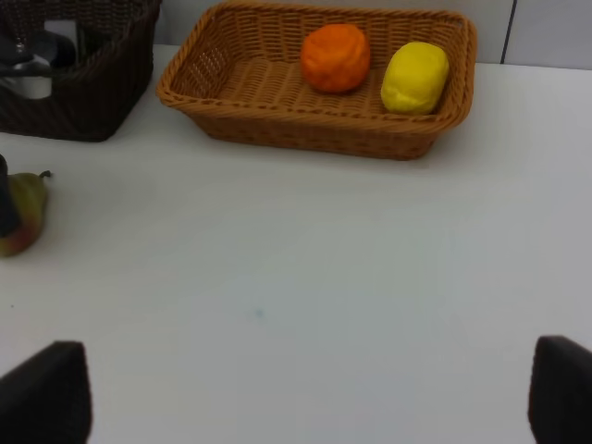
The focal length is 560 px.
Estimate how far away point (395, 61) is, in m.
0.542
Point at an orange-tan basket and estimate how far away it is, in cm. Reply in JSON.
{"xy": [314, 134], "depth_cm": 53.2}
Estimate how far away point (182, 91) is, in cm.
56.8
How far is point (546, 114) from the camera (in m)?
0.577
